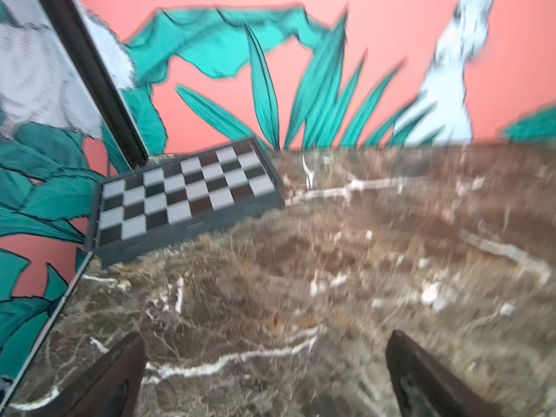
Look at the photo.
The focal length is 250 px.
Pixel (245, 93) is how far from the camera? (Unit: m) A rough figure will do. Somewhere near 0.40m.
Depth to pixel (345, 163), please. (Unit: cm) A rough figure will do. Approximately 41cm.
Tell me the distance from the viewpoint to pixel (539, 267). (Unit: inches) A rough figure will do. The camera is 11in from pixel (539, 267).
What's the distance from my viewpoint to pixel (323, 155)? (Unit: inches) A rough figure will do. It's roughly 17in from the lens.
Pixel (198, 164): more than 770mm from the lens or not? no
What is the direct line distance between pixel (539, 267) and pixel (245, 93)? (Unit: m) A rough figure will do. 0.42m
